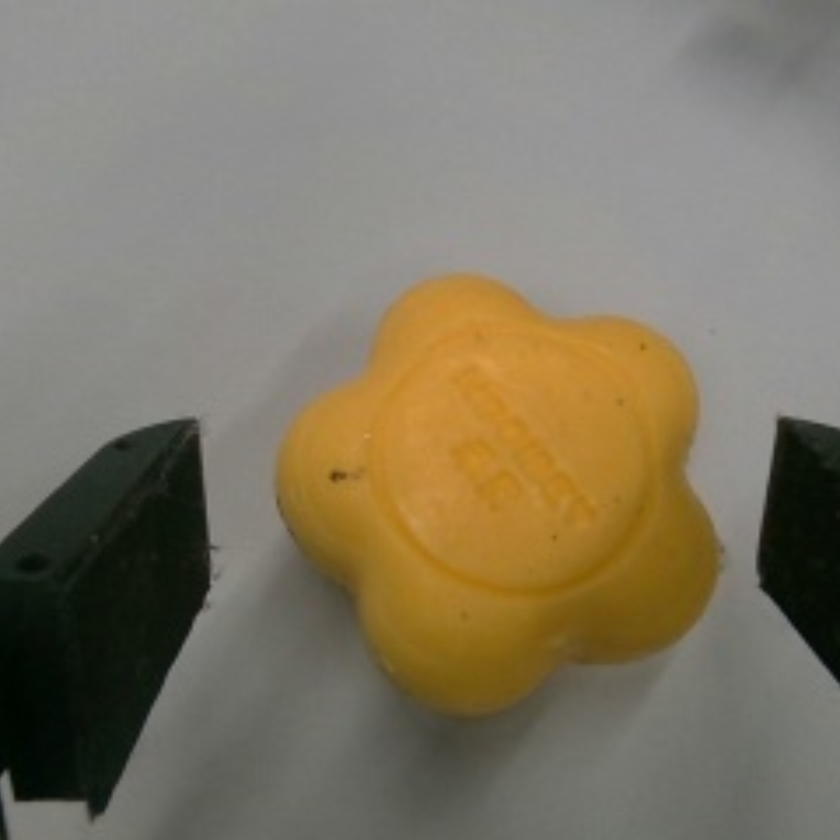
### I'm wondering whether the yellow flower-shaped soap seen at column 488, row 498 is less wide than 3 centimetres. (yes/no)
No.

